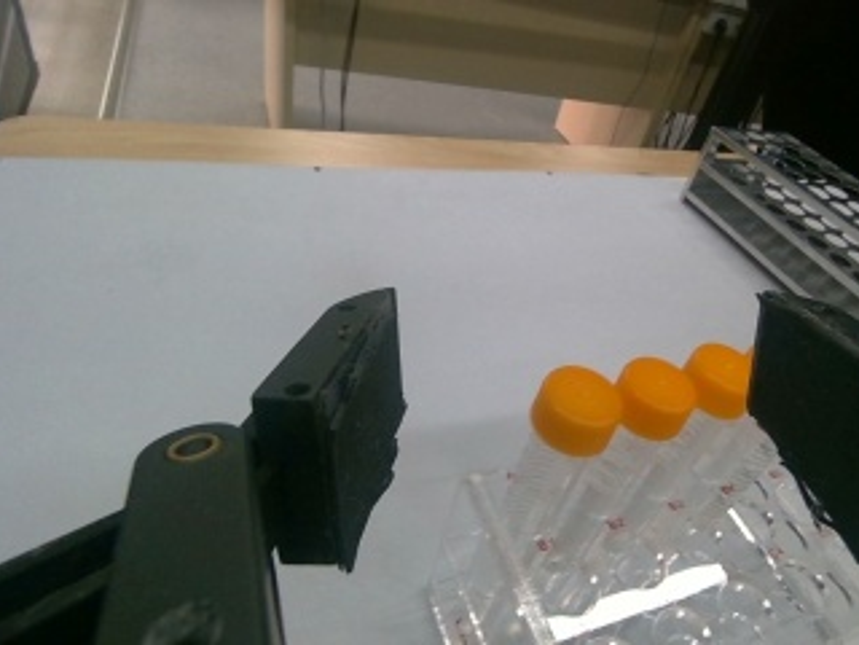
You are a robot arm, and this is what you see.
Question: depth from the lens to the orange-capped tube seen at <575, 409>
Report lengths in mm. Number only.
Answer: 138

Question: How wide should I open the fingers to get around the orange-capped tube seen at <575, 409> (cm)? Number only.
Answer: 2.0

